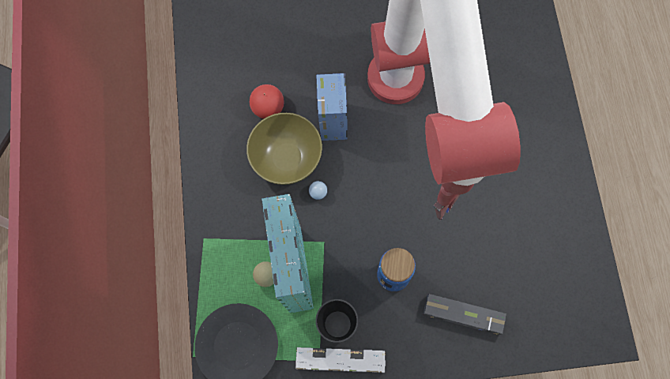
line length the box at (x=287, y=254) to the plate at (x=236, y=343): 0.4 meters
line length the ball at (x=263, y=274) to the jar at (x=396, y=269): 0.3 meters
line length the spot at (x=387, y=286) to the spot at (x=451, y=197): 0.4 meters
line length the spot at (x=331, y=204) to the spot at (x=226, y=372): 0.4 meters
